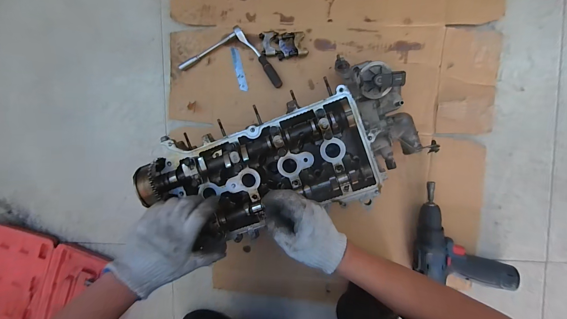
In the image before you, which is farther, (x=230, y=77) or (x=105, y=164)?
(x=105, y=164)

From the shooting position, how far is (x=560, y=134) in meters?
0.486

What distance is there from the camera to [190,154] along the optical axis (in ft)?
1.461

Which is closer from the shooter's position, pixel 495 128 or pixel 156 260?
pixel 156 260

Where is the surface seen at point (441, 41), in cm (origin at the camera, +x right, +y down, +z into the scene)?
(30.6, -22.9, 49.2)

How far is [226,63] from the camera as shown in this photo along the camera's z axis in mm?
549

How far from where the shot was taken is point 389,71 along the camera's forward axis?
409 mm

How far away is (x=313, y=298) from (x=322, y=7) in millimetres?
620

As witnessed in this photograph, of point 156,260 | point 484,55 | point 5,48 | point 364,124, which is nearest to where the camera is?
point 156,260

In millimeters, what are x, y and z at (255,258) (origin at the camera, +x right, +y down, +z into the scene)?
(-63, 225, 574)

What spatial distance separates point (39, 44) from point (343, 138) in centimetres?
72.6

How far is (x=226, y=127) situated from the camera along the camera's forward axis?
567 millimetres

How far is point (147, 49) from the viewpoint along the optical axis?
589 mm

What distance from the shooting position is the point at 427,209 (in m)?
0.491

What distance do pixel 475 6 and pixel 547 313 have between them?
2.045 ft

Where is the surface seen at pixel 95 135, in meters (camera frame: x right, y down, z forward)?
(-0.446, -0.057, 0.604)

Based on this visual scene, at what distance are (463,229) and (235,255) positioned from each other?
0.484 m

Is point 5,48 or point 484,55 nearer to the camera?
point 484,55

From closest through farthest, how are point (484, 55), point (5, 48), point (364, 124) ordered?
point (364, 124), point (484, 55), point (5, 48)

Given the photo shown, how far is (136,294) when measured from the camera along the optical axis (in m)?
0.338

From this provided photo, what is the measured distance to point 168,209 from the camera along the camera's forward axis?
1.240 ft

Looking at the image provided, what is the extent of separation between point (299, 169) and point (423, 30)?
37.1cm

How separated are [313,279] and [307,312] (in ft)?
0.284
